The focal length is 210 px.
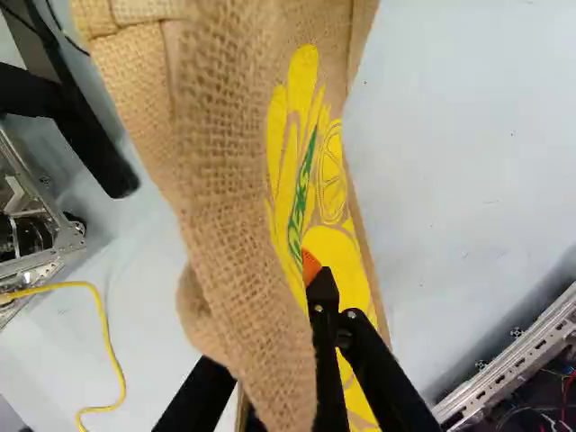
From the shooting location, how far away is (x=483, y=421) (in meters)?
0.403

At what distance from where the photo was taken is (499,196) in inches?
16.03

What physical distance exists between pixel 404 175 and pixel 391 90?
0.158 meters

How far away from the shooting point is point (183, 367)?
0.589 metres

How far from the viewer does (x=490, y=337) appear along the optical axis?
46.7cm

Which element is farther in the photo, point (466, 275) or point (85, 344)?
point (85, 344)

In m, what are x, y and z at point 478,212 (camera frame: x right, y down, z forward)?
(0.360, -0.023, 0.419)

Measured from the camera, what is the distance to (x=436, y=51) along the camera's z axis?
370 mm

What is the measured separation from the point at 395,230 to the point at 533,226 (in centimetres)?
26.3

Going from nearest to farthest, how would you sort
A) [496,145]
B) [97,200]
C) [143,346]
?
[496,145]
[97,200]
[143,346]

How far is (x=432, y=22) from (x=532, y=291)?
0.560 metres

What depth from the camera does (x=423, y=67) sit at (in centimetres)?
37.8

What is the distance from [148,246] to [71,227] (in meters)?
0.154

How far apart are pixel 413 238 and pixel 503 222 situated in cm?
17.1

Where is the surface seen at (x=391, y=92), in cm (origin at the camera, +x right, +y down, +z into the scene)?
(17.6, -24.5, 39.4)

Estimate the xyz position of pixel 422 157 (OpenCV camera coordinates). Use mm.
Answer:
(243, -128, 411)

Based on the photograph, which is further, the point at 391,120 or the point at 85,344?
the point at 85,344

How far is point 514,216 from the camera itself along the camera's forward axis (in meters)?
0.411

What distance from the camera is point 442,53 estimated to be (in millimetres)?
369

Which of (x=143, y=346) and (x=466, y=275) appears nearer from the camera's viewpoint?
(x=466, y=275)

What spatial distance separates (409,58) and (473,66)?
112 millimetres

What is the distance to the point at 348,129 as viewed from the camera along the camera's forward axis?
16.36 inches

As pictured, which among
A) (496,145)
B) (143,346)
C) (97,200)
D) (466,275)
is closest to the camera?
(496,145)
